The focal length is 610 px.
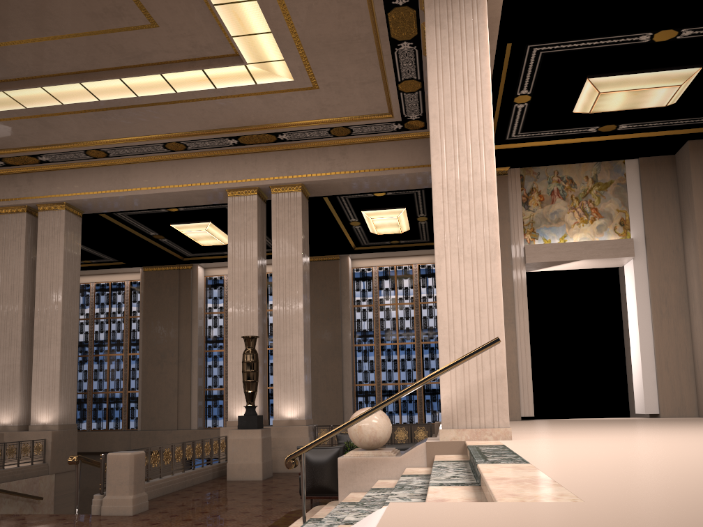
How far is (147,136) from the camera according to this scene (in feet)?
45.3

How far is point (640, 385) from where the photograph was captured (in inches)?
484

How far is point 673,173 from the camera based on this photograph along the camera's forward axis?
13.0 m

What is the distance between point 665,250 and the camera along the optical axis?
12625mm

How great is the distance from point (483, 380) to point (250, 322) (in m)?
8.12

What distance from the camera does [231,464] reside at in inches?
447

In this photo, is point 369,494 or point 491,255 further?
point 491,255

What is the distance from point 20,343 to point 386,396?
10.9m

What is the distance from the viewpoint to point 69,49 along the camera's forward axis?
35.5ft

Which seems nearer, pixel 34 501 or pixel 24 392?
pixel 34 501

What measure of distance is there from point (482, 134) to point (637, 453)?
3.89 m

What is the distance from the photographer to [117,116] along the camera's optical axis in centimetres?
1291

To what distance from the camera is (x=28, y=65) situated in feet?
36.9

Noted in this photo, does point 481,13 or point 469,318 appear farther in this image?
point 481,13

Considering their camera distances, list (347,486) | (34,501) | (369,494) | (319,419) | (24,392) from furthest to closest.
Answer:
(319,419), (24,392), (34,501), (347,486), (369,494)

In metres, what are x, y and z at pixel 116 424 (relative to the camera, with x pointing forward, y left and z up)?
(21.20, 8.32, -5.68)

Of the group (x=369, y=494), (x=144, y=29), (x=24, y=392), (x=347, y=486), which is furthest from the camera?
(x=24, y=392)

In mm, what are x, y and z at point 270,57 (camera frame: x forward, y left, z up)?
(10975, 1391, 3497)

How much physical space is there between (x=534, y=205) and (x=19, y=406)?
12.5 meters

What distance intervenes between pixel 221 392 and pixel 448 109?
52.8ft

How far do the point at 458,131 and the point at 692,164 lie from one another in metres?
7.55

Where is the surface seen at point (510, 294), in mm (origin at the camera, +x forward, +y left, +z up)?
(12894, -3341, -655)

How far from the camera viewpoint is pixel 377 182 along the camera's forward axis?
46.4 feet
